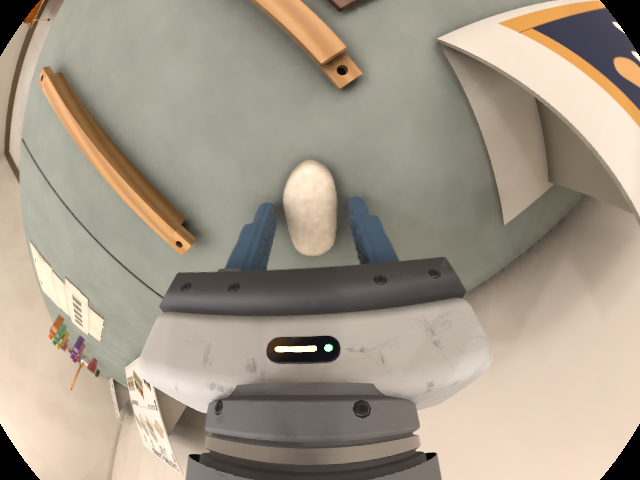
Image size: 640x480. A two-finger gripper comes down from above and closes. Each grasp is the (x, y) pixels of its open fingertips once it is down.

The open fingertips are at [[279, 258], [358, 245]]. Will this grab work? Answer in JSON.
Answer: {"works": false, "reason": "slips"}

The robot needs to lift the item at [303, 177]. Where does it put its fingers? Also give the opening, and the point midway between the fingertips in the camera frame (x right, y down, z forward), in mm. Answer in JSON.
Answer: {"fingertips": [[272, 214], [349, 205]], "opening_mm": 60, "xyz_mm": [-7, -23, 168]}

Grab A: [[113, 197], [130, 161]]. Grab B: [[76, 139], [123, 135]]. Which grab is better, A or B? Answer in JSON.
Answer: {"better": "B", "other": "off_balance"}

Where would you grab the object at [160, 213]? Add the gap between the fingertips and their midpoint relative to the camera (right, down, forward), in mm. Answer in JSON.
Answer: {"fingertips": [[104, 183], [108, 105]], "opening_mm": 76, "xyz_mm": [-192, -83, 118]}

